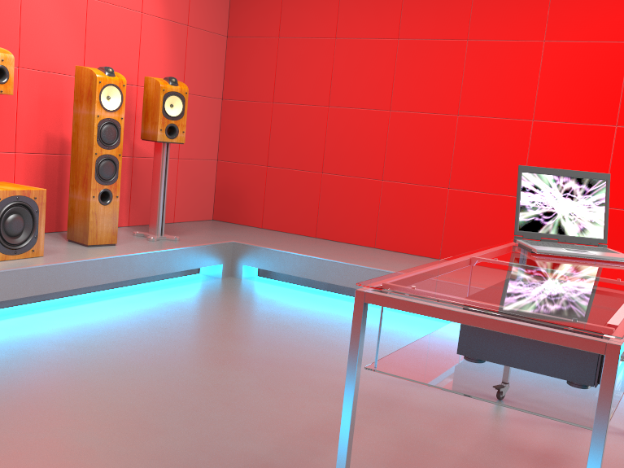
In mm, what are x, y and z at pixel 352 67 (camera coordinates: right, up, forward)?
(297, 1217, 5328)

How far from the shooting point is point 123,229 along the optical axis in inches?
198

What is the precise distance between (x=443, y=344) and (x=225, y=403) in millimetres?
1022

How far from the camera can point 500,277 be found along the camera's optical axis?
1.90 m

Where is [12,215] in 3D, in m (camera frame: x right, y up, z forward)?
(-1.51, 0.09, 3.58)

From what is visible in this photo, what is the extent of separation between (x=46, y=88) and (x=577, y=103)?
10.8 feet

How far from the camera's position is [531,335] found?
1435 mm

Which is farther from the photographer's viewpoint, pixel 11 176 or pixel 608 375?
pixel 11 176

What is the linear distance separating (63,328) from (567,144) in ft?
10.6

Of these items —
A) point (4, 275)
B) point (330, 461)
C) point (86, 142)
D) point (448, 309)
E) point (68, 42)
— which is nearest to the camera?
point (448, 309)

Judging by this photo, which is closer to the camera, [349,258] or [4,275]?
[4,275]

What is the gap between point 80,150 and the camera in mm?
4195

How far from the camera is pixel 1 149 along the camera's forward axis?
13.6 ft

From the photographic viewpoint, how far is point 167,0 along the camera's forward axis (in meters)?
5.19

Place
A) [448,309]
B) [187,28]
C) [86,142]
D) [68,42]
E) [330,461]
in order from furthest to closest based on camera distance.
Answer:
[187,28]
[68,42]
[86,142]
[330,461]
[448,309]

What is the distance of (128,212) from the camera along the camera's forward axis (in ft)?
16.9

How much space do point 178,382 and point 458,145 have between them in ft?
9.47

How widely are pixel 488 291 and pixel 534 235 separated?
1072mm

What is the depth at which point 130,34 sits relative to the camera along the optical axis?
492 cm

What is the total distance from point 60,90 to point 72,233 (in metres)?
0.92

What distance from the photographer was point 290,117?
5610 mm

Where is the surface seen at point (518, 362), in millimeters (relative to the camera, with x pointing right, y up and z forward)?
(500, -312, 1762)

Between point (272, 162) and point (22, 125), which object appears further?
point (272, 162)
